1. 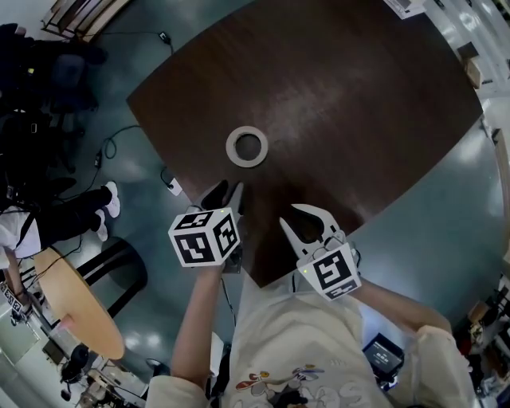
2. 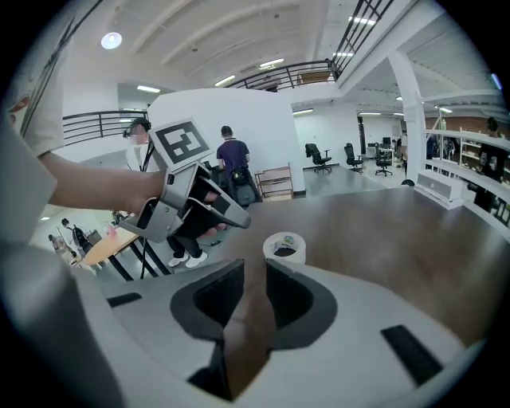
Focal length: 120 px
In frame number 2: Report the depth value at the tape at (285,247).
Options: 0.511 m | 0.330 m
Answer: 0.330 m
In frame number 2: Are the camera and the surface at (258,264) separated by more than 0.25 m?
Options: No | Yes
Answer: Yes
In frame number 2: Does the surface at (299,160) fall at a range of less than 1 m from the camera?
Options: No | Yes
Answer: No
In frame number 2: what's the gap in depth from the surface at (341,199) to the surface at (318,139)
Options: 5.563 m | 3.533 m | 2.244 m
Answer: 3.533 m
